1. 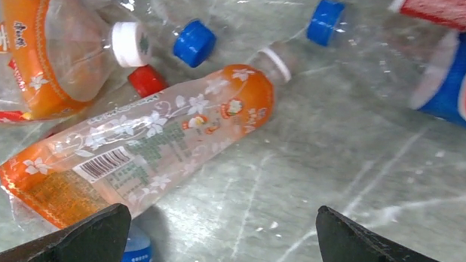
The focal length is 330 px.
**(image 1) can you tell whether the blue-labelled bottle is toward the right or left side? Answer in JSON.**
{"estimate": "right"}

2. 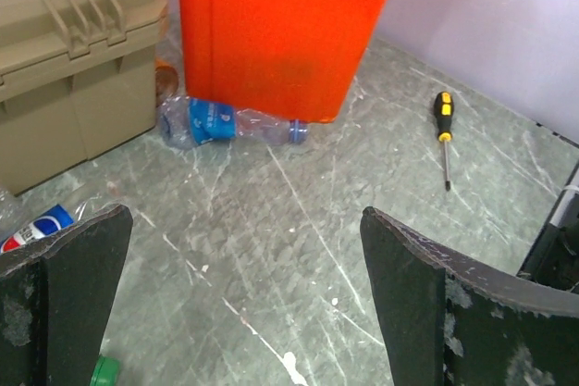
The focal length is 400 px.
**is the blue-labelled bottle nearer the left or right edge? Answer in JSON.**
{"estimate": "left"}

